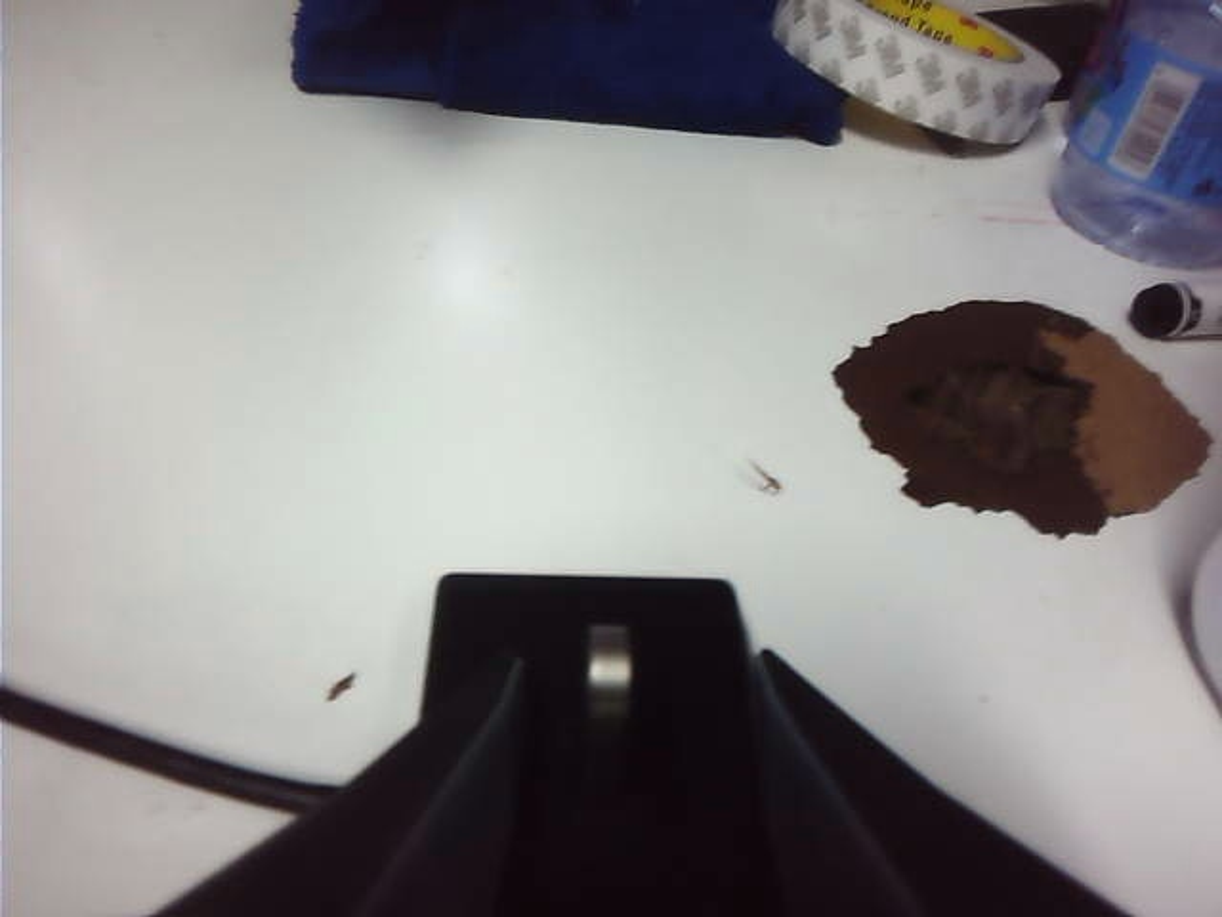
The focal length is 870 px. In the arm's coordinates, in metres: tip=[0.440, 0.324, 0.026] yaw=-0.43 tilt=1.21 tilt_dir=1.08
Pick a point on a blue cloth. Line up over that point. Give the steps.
Blue cloth: pixel (690, 65)
Going straight down, the gripper lands at: (536, 808)
Gap right in the image: about 0.033 m
Gap up in the image: about 0.241 m
Image right, in the arm's axes = (cos(yaw), sin(yaw)) = (cos(-0.43), sin(-0.43)) = (0.909, -0.417)
Image up, in the arm's axes = (-sin(yaw), cos(yaw)) = (0.417, 0.909)
Move = gap right * image right + gap up * image up = 0.033 * (0.909, -0.417) + 0.241 * (0.417, 0.909) = (0.130, 0.205) m
Target = tip + move = (0.440, 0.324) + (0.130, 0.205) = (0.570, 0.529) m
Length of the move = sqrt(0.130^2 + 0.205^2) = 0.243 m
Lined up to begin with (within 0.02 m)? 0.243 >= 0.02, so no
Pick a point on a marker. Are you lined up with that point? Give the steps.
Marker: pixel (1165, 314)
Going straight down, the gripper lands at: (536, 808)
Gap right in the image: about 0.141 m
Gap up in the image: about 0.126 m
Image right, in the arm's axes = (cos(yaw), sin(yaw)) = (cos(-0.43), sin(-0.43)) = (0.909, -0.417)
Image up, in the arm's axes = (-sin(yaw), cos(yaw)) = (0.417, 0.909)
Move = gap right * image right + gap up * image up = 0.141 * (0.909, -0.417) + 0.126 * (0.417, 0.909) = (0.181, 0.056) m
Target = tip + move = (0.440, 0.324) + (0.181, 0.056) = (0.621, 0.380) m
Length of the move = sqrt(0.181^2 + 0.056^2) = 0.189 m
Lined up (within 0.02 m)? 0.189 >= 0.02, so no
